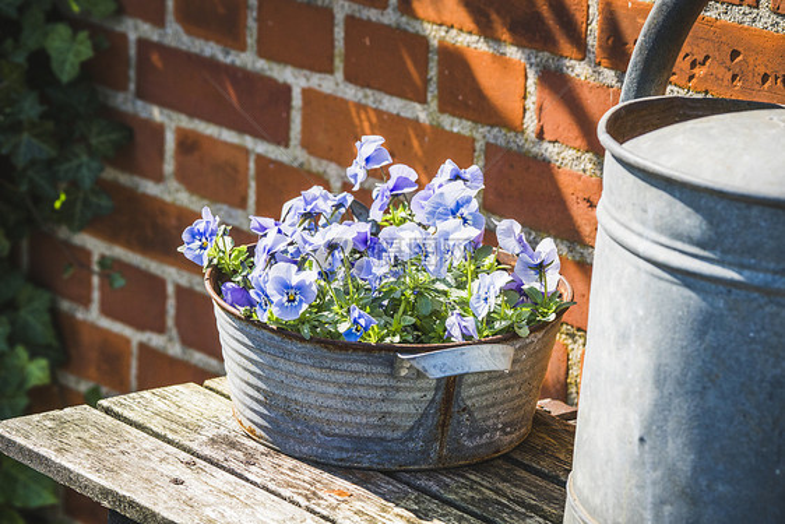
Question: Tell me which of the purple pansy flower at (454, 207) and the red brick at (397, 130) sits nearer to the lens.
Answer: purple pansy flower

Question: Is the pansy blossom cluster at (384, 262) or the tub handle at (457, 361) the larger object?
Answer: pansy blossom cluster

